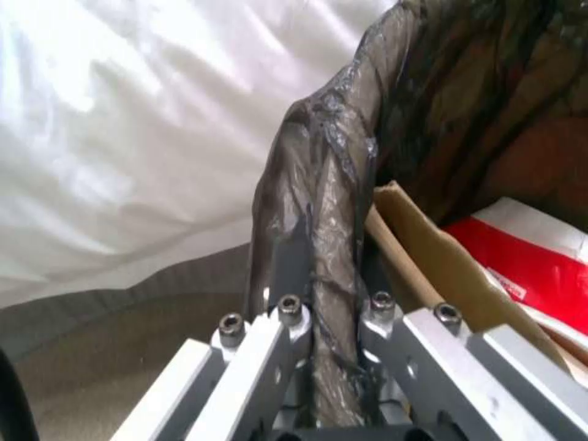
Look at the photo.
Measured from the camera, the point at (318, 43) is 255 mm away.
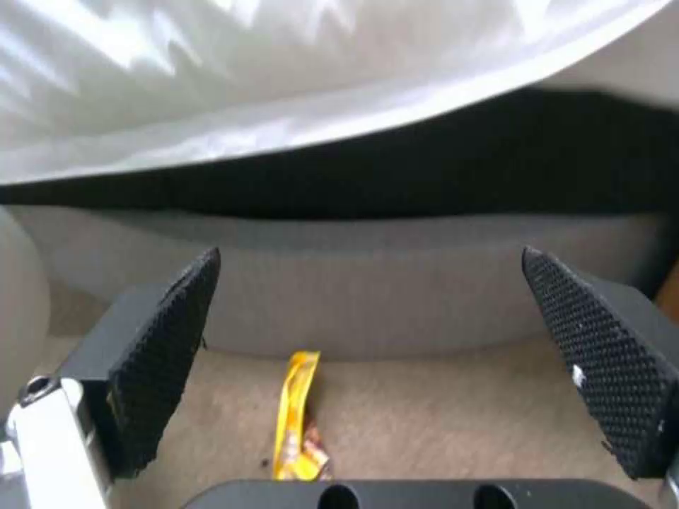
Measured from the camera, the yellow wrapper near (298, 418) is 482 mm away.
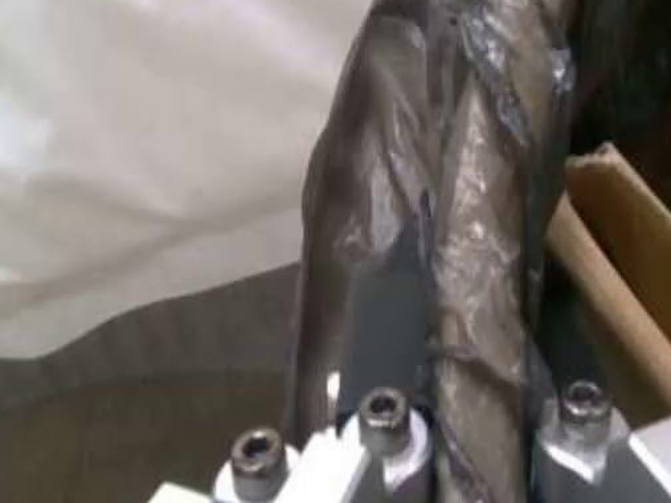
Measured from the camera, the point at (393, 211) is 128 mm away.
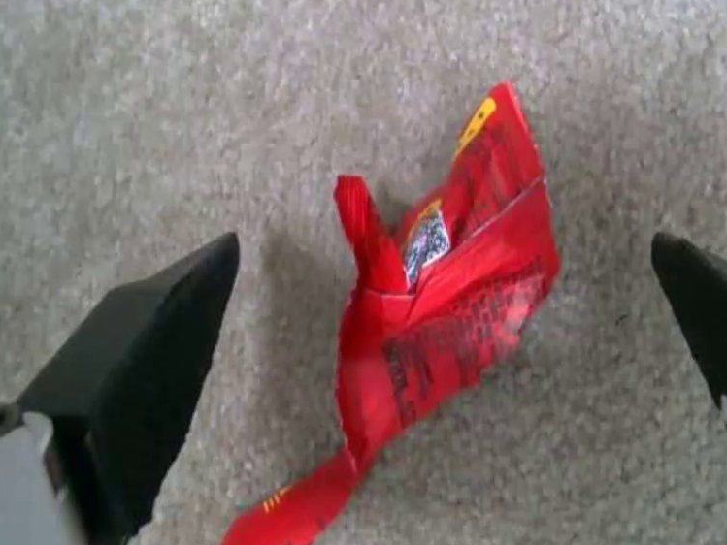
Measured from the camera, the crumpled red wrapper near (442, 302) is 111 mm away.
